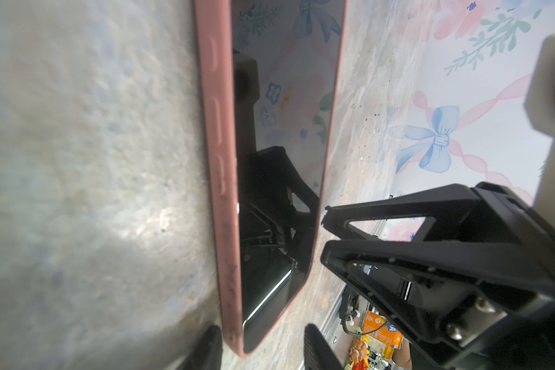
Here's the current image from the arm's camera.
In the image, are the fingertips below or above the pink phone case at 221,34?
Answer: below
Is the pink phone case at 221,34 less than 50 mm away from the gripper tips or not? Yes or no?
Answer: no
